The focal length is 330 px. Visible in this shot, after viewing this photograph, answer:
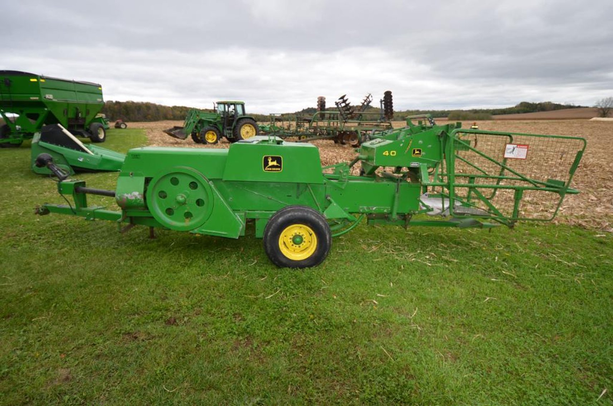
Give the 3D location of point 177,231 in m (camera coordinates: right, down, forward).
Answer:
(-2.08, 0.47, 5.26)

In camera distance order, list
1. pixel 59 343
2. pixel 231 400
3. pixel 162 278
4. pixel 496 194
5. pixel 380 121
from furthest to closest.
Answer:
pixel 380 121 → pixel 496 194 → pixel 162 278 → pixel 59 343 → pixel 231 400

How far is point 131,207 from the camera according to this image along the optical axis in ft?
13.4

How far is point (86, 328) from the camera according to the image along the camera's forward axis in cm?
294

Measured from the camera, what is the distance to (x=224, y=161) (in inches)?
158

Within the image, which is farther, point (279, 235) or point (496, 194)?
point (496, 194)

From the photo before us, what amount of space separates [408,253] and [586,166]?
10620 millimetres

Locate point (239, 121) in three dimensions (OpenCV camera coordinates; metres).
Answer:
(-3.58, -4.36, 17.36)

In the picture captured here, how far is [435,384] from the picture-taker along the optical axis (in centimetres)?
247

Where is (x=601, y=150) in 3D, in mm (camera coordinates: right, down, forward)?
(13265, -2383, 14680)

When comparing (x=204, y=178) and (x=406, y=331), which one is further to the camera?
(x=204, y=178)

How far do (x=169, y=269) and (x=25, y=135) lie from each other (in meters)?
15.5

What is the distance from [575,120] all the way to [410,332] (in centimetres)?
4110

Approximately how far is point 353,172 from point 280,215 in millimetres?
5462

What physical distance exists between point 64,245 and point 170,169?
2.16m

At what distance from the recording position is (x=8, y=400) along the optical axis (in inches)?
89.6

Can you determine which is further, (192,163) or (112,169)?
(112,169)

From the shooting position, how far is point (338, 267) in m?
4.17

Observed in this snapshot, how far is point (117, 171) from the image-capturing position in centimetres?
960

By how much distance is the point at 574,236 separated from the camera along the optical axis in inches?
213

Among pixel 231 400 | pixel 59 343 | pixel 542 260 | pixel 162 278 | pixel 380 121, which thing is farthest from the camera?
pixel 380 121

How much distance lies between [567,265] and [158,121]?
151 ft

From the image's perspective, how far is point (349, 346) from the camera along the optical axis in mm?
2801
